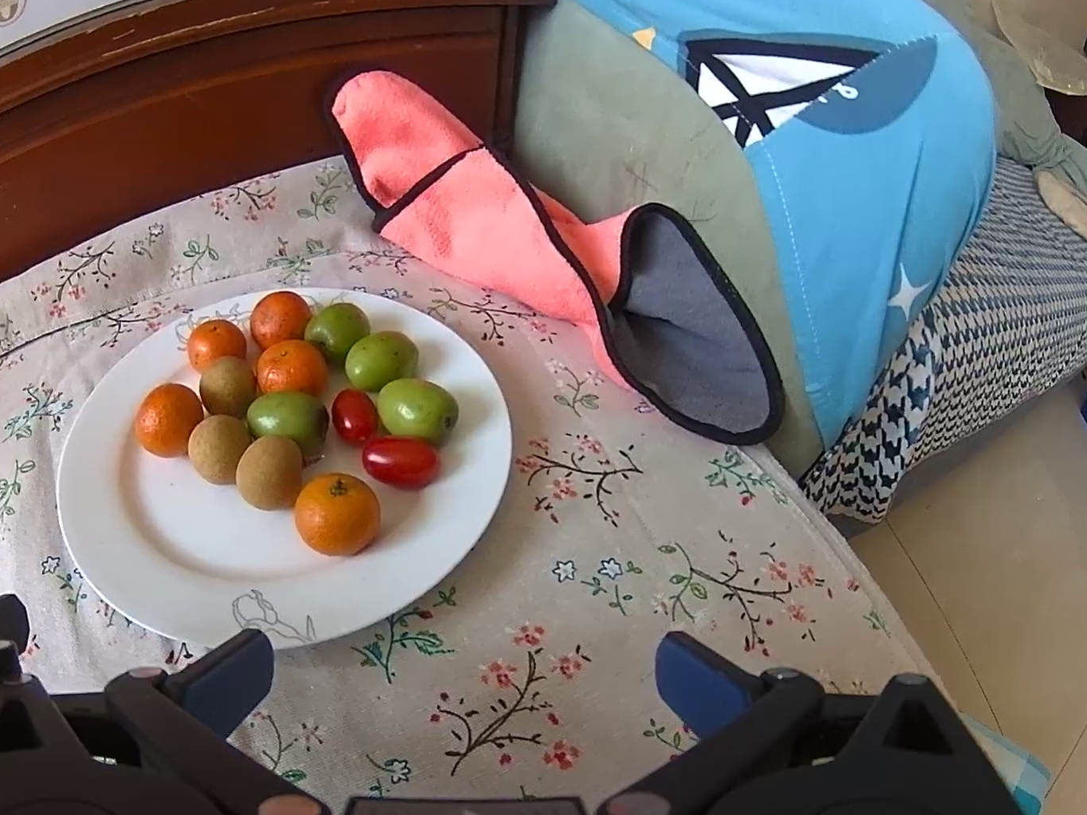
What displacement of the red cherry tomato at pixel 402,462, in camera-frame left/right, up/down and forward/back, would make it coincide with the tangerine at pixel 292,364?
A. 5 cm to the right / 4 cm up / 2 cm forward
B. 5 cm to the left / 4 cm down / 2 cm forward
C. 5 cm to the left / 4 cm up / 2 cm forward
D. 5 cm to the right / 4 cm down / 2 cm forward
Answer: C.
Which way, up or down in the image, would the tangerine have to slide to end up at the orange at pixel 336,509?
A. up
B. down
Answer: B.
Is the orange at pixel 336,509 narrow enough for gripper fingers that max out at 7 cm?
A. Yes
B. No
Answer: A.
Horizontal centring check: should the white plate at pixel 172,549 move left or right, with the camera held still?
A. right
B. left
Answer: A.
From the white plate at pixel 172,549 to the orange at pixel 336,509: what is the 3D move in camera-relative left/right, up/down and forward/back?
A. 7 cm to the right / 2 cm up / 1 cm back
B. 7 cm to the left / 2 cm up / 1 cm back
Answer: A.
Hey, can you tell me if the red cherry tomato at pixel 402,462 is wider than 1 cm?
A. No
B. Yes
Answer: B.
